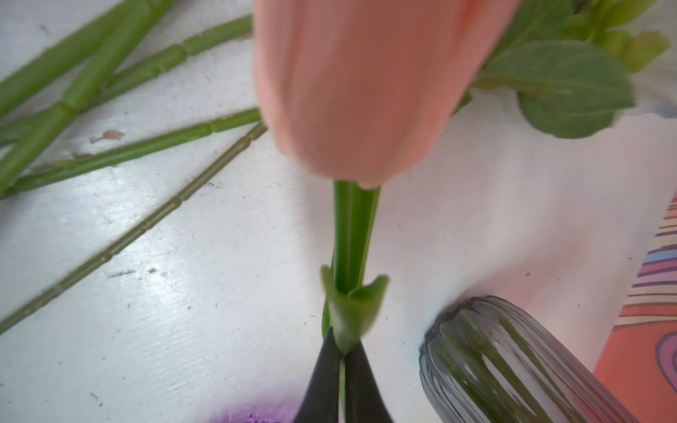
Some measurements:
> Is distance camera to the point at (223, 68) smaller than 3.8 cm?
No.
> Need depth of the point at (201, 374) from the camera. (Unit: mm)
Roughly 134 mm from the viewpoint.
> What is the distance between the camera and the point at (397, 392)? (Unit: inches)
Maybe 8.3 in.
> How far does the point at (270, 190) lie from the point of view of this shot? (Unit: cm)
11.0 cm or so.
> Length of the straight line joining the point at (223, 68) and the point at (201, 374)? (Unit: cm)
~14.8 cm
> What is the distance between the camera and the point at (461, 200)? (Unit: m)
About 0.154 m.
